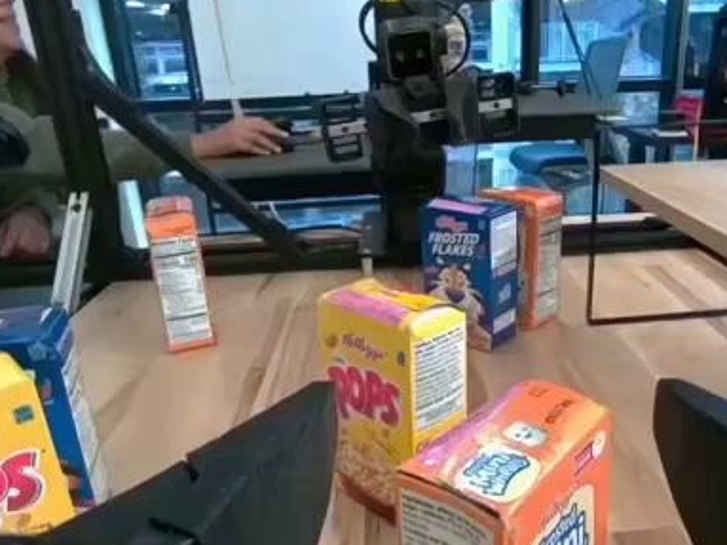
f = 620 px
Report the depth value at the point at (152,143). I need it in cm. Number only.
72.8
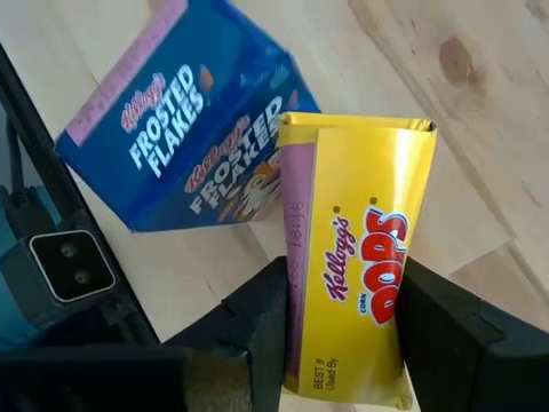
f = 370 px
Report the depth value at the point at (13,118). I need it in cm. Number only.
28.5
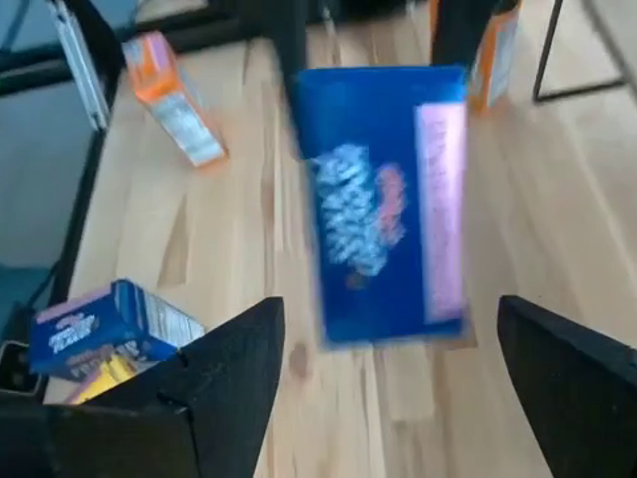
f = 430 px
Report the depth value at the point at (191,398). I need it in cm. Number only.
6.2
